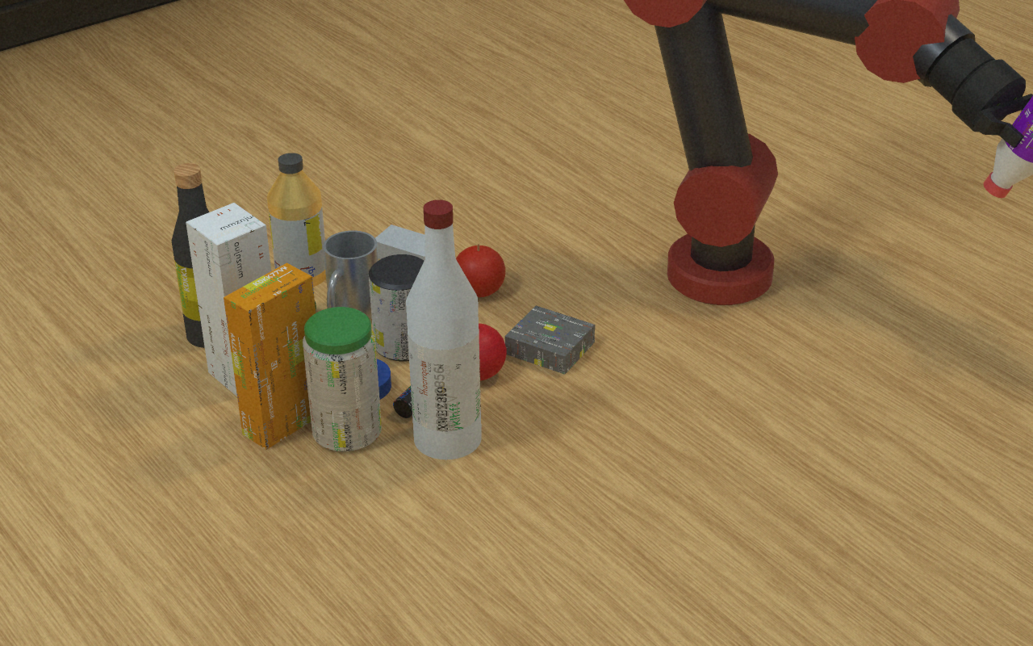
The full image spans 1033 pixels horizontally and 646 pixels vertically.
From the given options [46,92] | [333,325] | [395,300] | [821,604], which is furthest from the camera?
[46,92]

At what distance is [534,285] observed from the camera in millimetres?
2020

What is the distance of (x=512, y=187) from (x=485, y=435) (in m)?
0.55

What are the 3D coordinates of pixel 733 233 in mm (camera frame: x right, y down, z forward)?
(264, -109, 1922)

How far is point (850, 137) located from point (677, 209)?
1.700ft

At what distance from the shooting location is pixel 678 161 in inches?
89.84

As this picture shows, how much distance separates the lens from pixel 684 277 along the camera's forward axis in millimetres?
1978

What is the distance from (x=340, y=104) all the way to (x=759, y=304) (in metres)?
0.80

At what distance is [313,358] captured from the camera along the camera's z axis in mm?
1681

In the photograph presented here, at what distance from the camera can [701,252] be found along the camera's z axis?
1.98 meters

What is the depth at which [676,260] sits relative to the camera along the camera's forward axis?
78.81 inches

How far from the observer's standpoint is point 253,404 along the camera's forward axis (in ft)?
5.67

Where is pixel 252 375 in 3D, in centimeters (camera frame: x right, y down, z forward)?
(-28.5, 5.7, 170.2)

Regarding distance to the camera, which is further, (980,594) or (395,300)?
(395,300)

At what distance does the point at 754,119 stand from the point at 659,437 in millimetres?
779

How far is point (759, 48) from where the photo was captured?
2585 mm

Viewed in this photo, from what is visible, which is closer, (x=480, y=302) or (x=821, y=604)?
(x=821, y=604)
